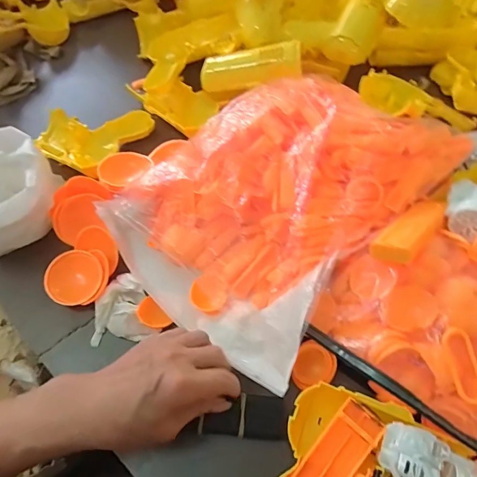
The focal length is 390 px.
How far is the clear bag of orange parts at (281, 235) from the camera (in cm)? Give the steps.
Edge pixels: (356, 91), (176, 326)
Physical size ≈ 29.4 cm
Size in the image = sqrt((356 - 176)^2 + (326 - 91)^2) = 296 px
Distance = focal length * physical size / size in the image = 390 * 29.4 / 296 = 38.7 cm
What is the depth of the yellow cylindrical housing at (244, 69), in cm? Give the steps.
Edge pixels: (200, 79), (300, 58)
Physical size ≈ 12.8 cm
Size in the image = sqrt((300 - 200)^2 + (79 - 58)^2) = 102 px
Distance = focal length * physical size / size in the image = 390 * 12.8 / 102 = 48.9 cm
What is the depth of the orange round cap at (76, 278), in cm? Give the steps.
Edge pixels: (43, 278), (102, 278)
Physical size ≈ 5.8 cm
Size in the image = 102 - 43 = 59 px
Distance = focal length * physical size / size in the image = 390 * 5.8 / 59 = 38.3 cm
